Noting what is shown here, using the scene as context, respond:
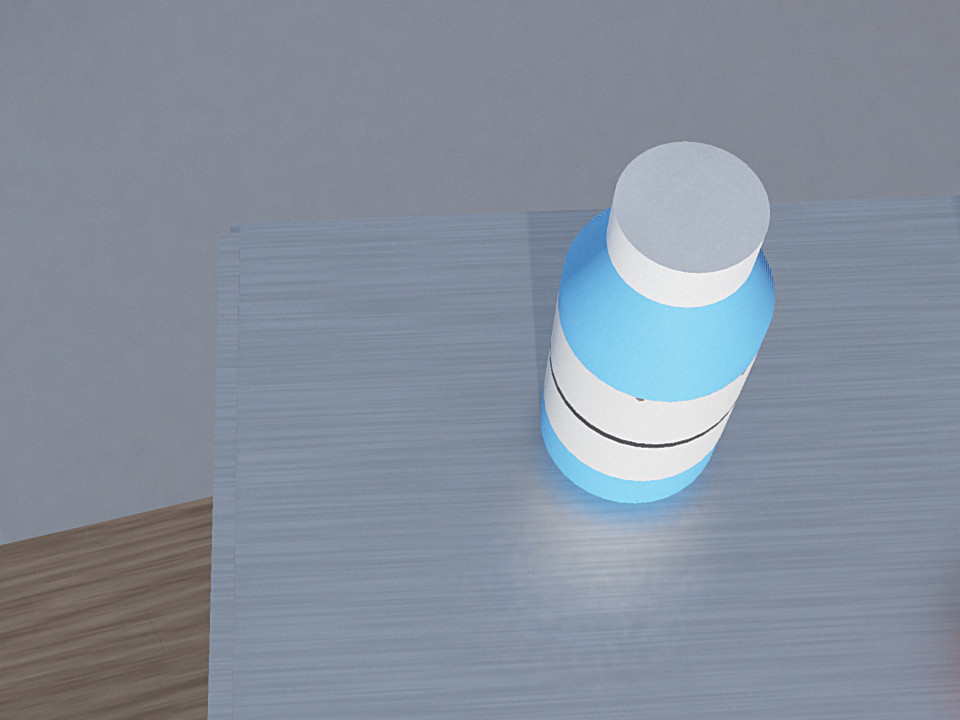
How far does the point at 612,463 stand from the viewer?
1.072 ft

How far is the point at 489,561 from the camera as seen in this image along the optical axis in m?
0.338

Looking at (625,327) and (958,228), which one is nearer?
(625,327)

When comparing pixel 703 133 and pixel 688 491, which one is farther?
pixel 703 133

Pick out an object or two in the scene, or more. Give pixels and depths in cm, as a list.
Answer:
- bottle (658, 323): 27.7 cm

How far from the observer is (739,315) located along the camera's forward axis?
280mm

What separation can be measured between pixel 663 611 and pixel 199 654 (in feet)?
1.361

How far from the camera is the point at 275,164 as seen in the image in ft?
5.611

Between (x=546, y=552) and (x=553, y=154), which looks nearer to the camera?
(x=546, y=552)

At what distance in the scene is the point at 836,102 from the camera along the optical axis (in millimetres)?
1777

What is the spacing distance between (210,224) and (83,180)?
0.555 ft

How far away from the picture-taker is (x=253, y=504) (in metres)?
0.343

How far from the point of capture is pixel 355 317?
1.206ft

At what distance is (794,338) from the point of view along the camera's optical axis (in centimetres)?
36.9

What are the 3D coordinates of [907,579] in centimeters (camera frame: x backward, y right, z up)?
(-33.9, 10.4, -5.3)

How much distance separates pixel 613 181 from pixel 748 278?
4.766 feet

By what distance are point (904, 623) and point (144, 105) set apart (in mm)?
1551

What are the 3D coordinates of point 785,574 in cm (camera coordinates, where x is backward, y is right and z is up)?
(-33.9, 7.4, -5.2)
